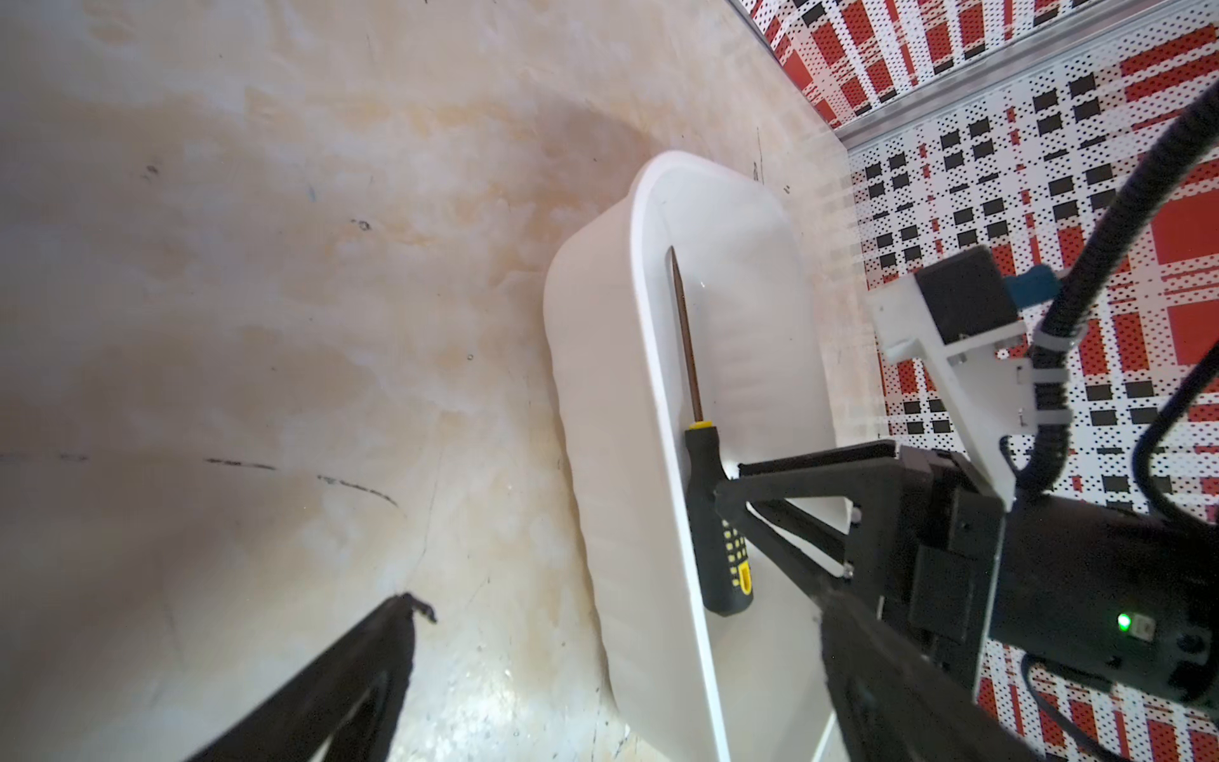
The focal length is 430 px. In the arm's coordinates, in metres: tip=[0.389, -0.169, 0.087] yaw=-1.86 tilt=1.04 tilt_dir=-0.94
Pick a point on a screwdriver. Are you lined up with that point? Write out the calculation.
Screwdriver: pixel (721, 559)
Spot straight below the gripper: (444, 578)
Gap right in the picture ≈ 0.134 m
Gap up in the picture ≈ -0.001 m
Picture right, in the arm's axes = (cos(yaw), sin(yaw)) = (cos(-1.86), sin(-1.86)) = (-0.285, -0.958)
Picture up, in the arm's axes = (-sin(yaw), cos(yaw)) = (0.958, -0.285)
Move = gap right · picture right + gap up · picture up = 0.134 · (-0.285, -0.958) + (-0.001) · (0.958, -0.285) = (-0.039, -0.128) m
Target = tip + move = (0.389, -0.169) + (-0.039, -0.128) = (0.350, -0.297) m
Length of the move = √((-0.039)² + (-0.128)²) = 0.134 m
Lined up (within 0.02 m)? 0.134 ≥ 0.02, so no
